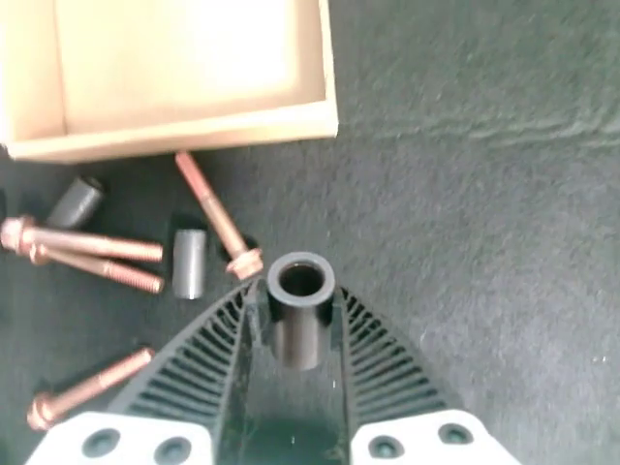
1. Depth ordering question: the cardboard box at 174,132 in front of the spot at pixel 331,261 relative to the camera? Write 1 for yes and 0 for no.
1
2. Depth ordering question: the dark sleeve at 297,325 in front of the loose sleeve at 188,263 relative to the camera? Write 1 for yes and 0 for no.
1
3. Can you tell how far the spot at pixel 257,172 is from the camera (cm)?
23.0 centimetres, roughly.
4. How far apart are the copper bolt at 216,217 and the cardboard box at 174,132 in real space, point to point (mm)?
Close to 51 millimetres.
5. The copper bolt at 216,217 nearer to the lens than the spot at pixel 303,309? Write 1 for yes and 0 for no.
0
